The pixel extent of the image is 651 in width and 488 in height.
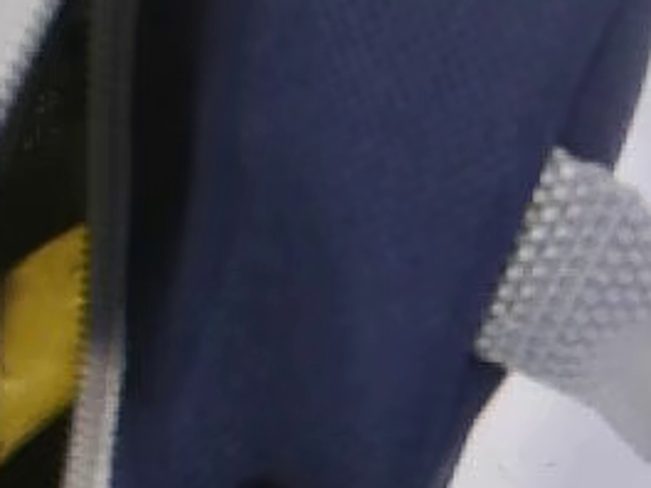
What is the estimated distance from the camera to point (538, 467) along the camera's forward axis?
0.33m

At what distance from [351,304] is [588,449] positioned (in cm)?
24.4

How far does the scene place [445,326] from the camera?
106 millimetres

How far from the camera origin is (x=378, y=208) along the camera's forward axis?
105 millimetres

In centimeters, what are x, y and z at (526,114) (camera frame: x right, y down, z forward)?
(1.8, -1.1, 10.7)

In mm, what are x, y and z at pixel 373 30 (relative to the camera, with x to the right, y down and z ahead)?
(4, -18, 106)

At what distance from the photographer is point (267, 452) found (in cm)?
11.3

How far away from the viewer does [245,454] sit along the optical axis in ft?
0.38

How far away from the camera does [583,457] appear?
13.12 inches

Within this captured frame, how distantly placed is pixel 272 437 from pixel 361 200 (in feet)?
0.08

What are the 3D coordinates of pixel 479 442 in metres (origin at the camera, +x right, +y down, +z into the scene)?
(0.043, 0.055, 0.334)

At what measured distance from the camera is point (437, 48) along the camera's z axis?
0.11m

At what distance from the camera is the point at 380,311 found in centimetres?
10.5

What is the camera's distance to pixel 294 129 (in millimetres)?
109
